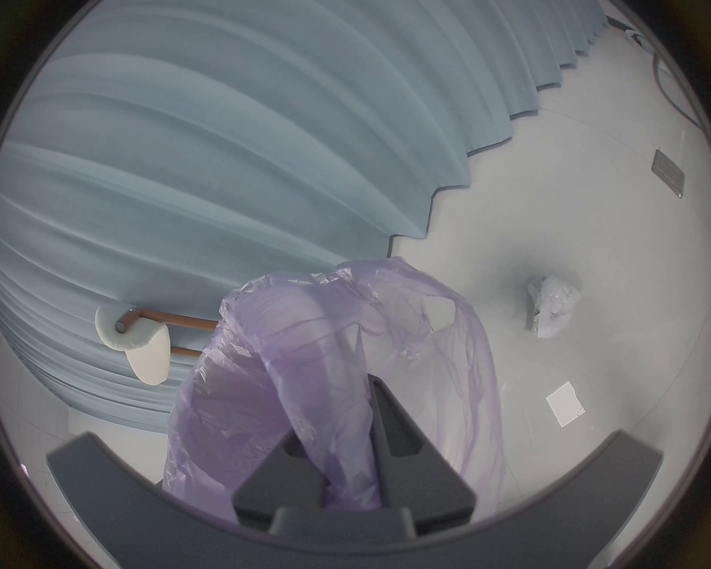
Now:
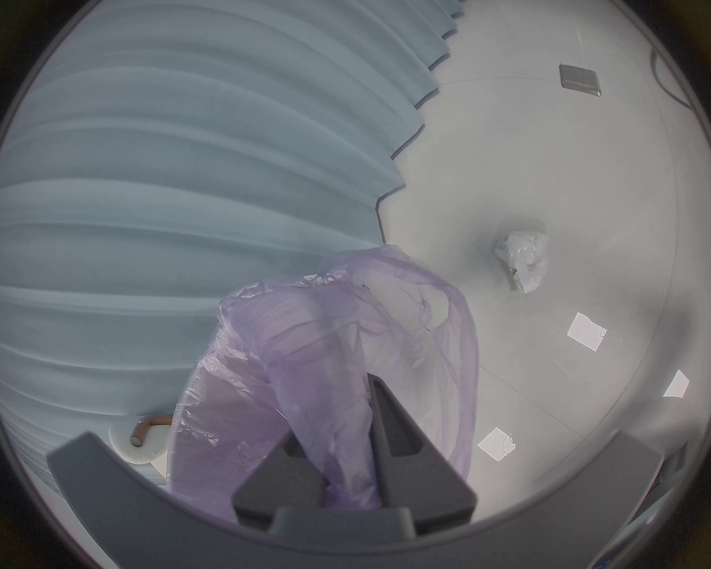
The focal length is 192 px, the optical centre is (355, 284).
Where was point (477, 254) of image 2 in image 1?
[510, 281]
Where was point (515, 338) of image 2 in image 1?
[508, 373]
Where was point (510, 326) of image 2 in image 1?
[509, 360]
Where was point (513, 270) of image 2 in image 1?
[537, 311]
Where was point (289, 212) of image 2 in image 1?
[353, 163]
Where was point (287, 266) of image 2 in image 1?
[328, 214]
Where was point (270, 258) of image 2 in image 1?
[315, 201]
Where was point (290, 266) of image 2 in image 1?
[331, 216]
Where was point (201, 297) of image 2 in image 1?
[237, 211]
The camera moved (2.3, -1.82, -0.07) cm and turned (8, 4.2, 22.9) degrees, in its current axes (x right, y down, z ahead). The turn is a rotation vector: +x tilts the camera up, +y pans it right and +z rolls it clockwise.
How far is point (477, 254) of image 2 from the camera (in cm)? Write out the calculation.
In image 1: (510, 281)
Lens distortion: too large to triangulate
Estimated depth ≈ 40.0 cm
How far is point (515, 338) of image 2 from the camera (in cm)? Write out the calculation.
In image 1: (508, 373)
Lens distortion: too large to triangulate
Estimated depth ≈ 32.2 cm
